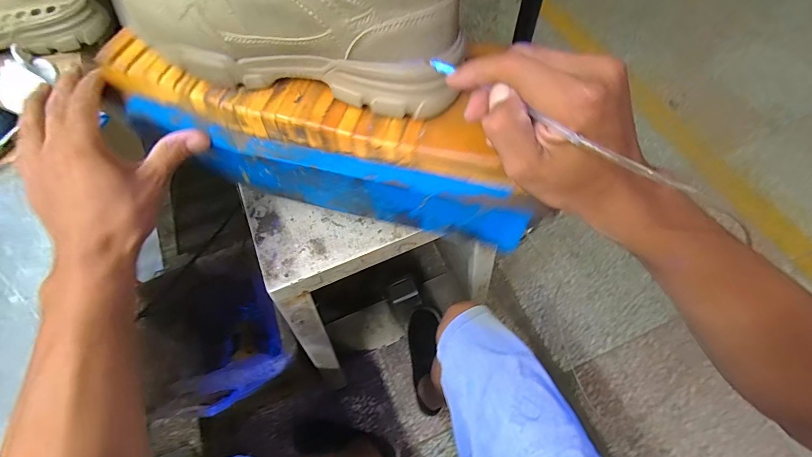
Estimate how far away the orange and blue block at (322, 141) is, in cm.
34.4
